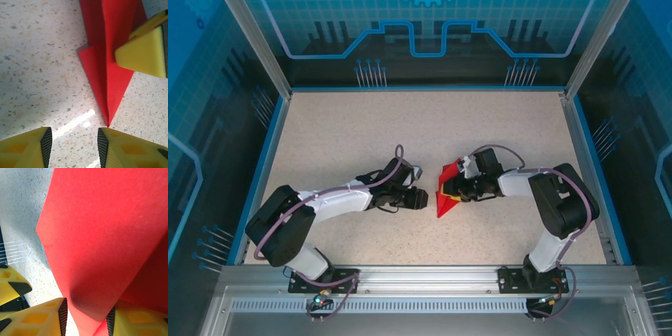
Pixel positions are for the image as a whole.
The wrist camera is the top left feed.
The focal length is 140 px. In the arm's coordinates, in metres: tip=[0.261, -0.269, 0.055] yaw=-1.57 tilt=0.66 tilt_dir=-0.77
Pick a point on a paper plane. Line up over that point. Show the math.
Paper plane: pixel (111, 73)
Where the gripper would land: (53, 118)
Offset right in the image ≈ 0.052 m
Offset up in the image ≈ 0.043 m
Image right, in the arm's axes = (cos(yaw), sin(yaw)) = (cos(-1.57), sin(-1.57)) = (0.001, -1.000)
Image up, in the arm's axes = (-sin(yaw), cos(yaw)) = (1.000, 0.001)
Move = offset right · image right + offset up · image up = 0.052 · (0.001, -1.000) + 0.043 · (1.000, 0.001) = (0.043, -0.052) m
Target = tip + move = (0.261, -0.269) + (0.043, -0.052) = (0.304, -0.321) m
Distance to move = √(0.043² + (-0.052)²) = 0.067 m
Already lined up (within 0.02 m)? 0.067 ≥ 0.02, so no
